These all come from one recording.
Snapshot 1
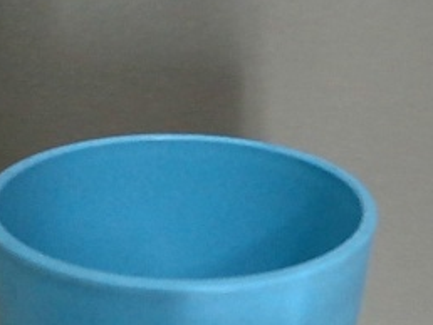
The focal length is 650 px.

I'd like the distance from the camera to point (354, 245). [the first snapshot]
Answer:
Maybe 11.8cm.
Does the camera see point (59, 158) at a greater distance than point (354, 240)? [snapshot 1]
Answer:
Yes.
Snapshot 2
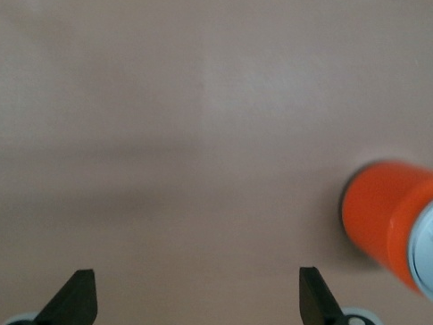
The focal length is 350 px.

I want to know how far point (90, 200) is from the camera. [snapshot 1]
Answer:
15.7cm from the camera.
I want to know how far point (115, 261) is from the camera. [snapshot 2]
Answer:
That's 65.5cm.
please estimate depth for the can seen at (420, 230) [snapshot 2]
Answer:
Roughly 45.1cm.
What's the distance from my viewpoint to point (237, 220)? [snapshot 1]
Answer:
Close to 16.5cm.
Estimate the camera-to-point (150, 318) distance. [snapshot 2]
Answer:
Its depth is about 67.6cm.
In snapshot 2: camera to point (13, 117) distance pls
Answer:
The depth is 60.7cm.
